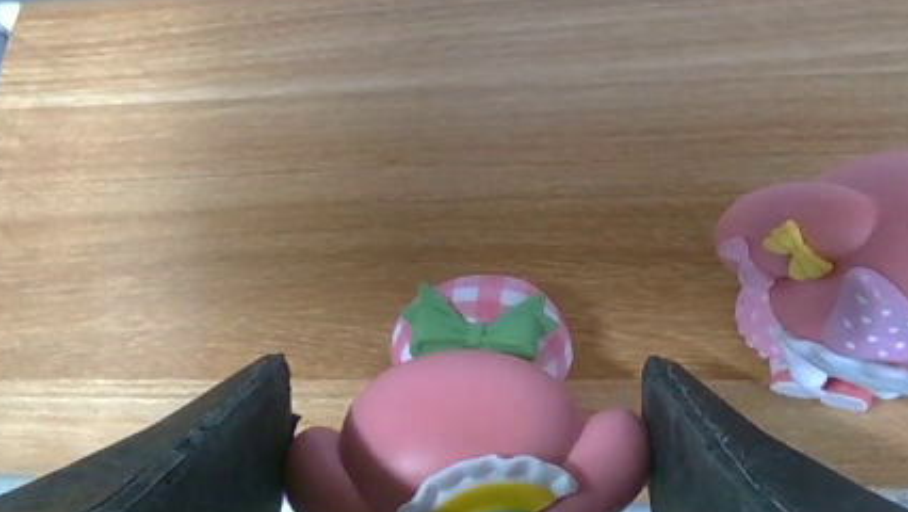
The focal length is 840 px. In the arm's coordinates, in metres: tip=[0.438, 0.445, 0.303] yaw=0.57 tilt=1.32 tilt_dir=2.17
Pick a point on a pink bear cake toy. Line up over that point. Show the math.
Pink bear cake toy: at (898, 274)
Where the gripper would land: (466, 378)
Offset right in the image: about 0.068 m
Offset up in the image: about 0.006 m
Image right, in the arm's axes = (cos(yaw), sin(yaw)) = (cos(0.57), sin(0.57)) = (0.842, 0.540)
Image up, in the arm's axes = (-sin(yaw), cos(yaw)) = (-0.540, 0.842)
Move = offset right * image right + offset up * image up = 0.068 * (0.842, 0.540) + 0.006 * (-0.540, 0.842) = (0.054, 0.042) m
Goal = tip + move = (0.438, 0.445) + (0.054, 0.042) = (0.492, 0.487) m
Distance to move = sqrt(0.054^2 + 0.042^2) = 0.068 m
Lined up to begin with (within 0.02 m)? 0.068 >= 0.02, so no
